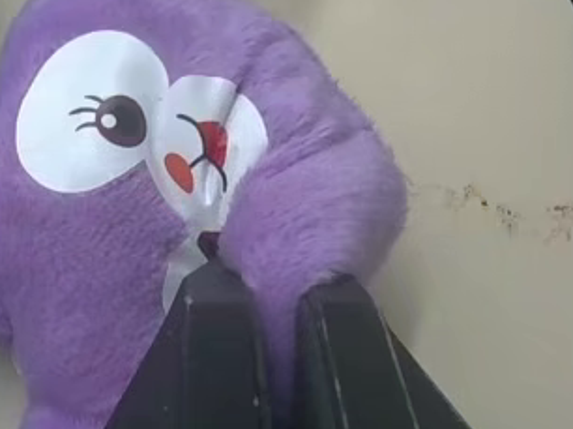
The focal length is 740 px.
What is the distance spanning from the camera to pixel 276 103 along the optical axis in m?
0.108

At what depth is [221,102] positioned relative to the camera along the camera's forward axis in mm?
109

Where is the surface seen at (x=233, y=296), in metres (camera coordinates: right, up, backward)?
(-0.006, -0.009, -0.084)

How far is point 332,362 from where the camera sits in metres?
0.071

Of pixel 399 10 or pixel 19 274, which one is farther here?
pixel 399 10

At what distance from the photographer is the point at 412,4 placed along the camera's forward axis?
166mm

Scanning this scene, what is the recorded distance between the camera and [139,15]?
0.113 m

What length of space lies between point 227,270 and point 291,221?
10mm

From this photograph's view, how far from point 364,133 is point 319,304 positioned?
0.120ft

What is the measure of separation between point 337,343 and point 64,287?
42 mm

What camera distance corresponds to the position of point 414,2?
6.55 inches

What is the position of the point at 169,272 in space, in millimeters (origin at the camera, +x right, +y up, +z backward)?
(-16, -8, -97)

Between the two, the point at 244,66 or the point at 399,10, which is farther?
the point at 399,10

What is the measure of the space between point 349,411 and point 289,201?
0.037 metres

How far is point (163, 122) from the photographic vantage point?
0.347ft

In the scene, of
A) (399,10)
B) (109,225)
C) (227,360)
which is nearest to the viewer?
(227,360)

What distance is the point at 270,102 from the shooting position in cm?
10.8

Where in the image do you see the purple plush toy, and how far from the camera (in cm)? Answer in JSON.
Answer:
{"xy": [158, 208], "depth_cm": 9.9}
